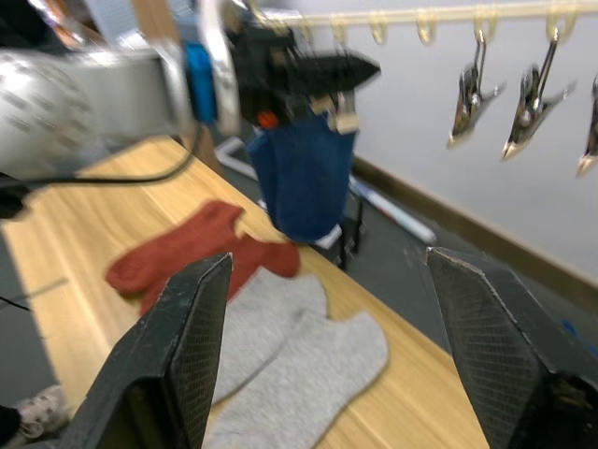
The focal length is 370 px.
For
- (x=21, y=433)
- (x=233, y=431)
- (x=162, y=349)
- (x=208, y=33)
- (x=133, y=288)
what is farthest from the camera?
(x=21, y=433)

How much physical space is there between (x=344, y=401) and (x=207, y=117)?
0.889 ft

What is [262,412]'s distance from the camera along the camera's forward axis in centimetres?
33.1

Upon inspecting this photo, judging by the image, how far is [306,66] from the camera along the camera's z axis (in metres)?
0.261

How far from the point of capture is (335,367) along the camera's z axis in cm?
35.8

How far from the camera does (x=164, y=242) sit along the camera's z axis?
0.492 metres

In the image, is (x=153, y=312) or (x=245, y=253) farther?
(x=245, y=253)

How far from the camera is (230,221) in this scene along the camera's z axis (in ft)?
1.704

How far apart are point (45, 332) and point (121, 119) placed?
29.9 cm

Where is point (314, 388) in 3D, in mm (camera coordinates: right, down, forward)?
(13, 156, 344)

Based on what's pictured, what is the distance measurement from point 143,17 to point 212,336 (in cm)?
58.4

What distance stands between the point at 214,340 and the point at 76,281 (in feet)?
1.488

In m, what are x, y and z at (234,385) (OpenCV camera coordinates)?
(-0.063, 0.156, 0.350)

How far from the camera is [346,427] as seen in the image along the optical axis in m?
0.322

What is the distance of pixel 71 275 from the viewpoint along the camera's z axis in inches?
18.16

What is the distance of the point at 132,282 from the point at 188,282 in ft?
1.307

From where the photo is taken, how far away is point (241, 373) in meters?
0.358

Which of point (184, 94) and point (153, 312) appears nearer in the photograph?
point (153, 312)

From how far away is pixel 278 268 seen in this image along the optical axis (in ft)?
1.491

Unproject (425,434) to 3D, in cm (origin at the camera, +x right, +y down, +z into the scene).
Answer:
(10.8, 18.3, 31.5)

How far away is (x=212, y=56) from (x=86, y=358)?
1.079 feet

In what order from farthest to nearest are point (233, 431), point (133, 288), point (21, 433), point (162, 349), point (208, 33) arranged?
point (21, 433)
point (133, 288)
point (233, 431)
point (208, 33)
point (162, 349)

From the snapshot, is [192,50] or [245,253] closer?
[192,50]
